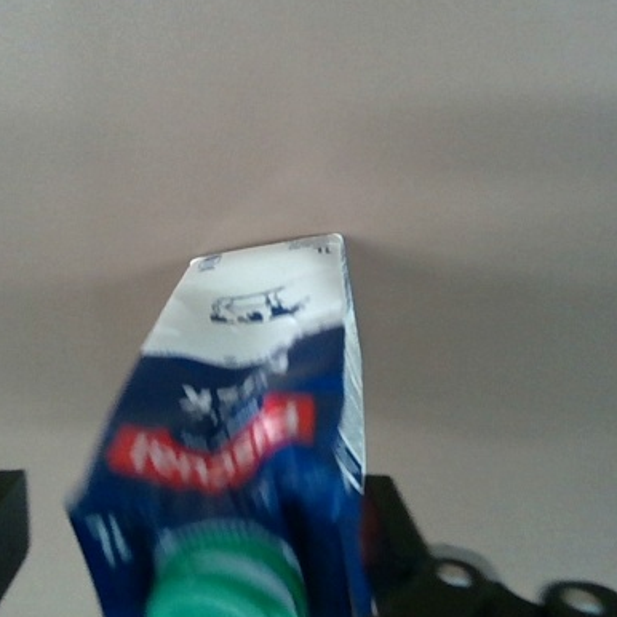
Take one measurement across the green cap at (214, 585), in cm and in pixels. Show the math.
Actual size: about 3.3 cm
Edges: (152, 585), (302, 585)
Size in the image = 302 - 152 = 150 px
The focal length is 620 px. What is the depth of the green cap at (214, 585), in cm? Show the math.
Depth = focal length * actual size / size in the image = 620 * 3.3 / 150 = 13.6 cm
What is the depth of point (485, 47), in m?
0.26
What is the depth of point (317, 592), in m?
0.14
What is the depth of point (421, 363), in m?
0.31
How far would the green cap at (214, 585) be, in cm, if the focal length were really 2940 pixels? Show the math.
Depth = focal length * actual size / size in the image = 2940 * 3.3 / 150 = 64.7 cm
